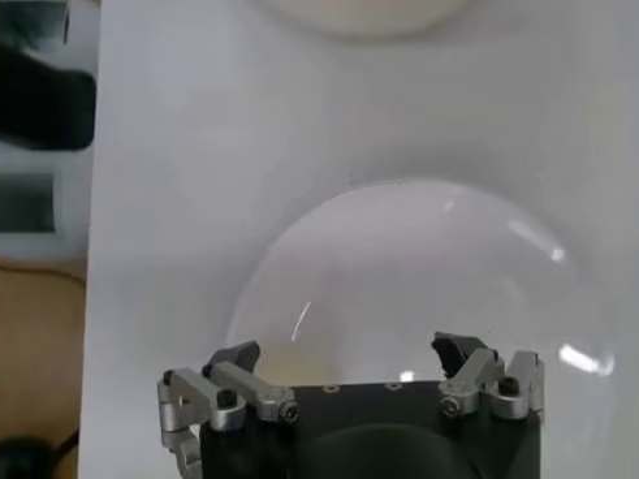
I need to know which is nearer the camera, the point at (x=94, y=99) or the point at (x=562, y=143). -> point at (x=562, y=143)
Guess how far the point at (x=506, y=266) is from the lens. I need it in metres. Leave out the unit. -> 0.363
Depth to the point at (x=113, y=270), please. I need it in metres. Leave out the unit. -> 0.358
